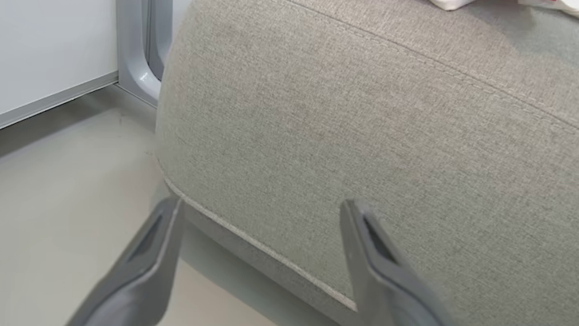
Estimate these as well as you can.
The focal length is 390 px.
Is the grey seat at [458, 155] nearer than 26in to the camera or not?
Yes.
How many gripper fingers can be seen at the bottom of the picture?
There are two gripper fingers.
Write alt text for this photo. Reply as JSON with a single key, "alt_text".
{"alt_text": "A robot gripper's two grey fingers in front of the side of a grey fabric sofa on a smooth, pale floor"}
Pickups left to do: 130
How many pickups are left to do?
There are 130 pickups left to do.
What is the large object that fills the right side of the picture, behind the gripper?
A piece of upholstered furniture, likely a sofa
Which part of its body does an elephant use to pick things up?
Its trunk
